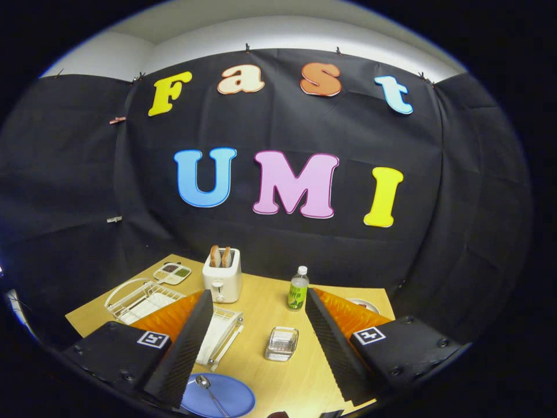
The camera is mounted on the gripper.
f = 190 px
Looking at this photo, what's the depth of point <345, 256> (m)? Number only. 0.829
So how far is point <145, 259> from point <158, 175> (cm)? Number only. 61.7
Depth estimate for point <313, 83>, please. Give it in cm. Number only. 67.3
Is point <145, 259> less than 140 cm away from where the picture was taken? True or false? True
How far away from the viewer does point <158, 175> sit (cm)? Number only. 86.8
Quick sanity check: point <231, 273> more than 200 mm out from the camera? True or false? True
